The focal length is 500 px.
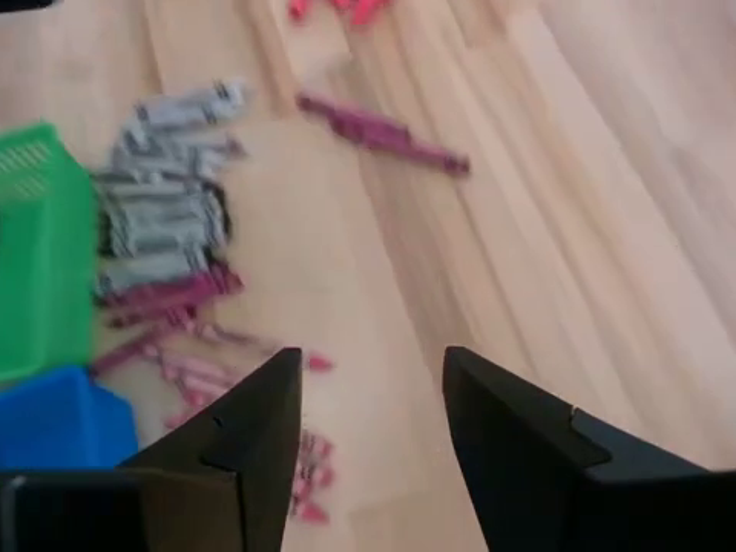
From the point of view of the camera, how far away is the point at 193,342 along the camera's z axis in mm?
290

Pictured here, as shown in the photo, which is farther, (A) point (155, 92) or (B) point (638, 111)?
(A) point (155, 92)

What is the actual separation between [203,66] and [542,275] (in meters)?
0.27

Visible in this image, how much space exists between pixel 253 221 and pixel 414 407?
0.15 metres

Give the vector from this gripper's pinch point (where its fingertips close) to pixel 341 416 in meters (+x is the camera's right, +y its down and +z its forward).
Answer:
(-0.017, 0.056, 0.157)

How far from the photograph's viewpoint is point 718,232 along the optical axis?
10.66 inches

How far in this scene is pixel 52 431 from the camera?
0.919ft

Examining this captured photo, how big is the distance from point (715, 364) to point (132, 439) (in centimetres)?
30.3

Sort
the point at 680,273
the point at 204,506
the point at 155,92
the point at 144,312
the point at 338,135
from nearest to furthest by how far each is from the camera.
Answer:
the point at 204,506, the point at 680,273, the point at 144,312, the point at 338,135, the point at 155,92

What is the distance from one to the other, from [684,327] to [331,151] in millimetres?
216

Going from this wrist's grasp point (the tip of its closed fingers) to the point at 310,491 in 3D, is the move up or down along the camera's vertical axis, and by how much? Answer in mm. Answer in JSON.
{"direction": "down", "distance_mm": 93}

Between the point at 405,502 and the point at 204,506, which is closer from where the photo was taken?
the point at 204,506

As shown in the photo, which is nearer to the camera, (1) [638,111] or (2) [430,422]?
(2) [430,422]

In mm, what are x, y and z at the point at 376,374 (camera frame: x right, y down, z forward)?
(4, 54, 271)

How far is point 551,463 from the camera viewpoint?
6.8 centimetres

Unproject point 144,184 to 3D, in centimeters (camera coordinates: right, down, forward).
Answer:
(-14.8, -6.0, 31.9)

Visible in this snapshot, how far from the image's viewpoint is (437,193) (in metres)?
0.30

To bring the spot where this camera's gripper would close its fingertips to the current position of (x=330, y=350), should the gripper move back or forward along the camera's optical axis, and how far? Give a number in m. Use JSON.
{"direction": "forward", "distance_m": 0.169}

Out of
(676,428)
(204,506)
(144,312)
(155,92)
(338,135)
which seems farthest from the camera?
(155,92)

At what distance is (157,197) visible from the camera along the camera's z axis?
0.32 metres

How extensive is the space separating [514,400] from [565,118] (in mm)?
264

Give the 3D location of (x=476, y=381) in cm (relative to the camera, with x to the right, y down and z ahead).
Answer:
(1.9, 1.9, 9.0)

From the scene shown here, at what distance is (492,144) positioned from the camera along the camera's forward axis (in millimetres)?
302

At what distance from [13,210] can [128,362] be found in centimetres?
15.0

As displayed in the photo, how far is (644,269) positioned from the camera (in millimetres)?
270

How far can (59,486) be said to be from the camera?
0.03 m

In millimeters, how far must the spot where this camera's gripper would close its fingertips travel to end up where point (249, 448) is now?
51
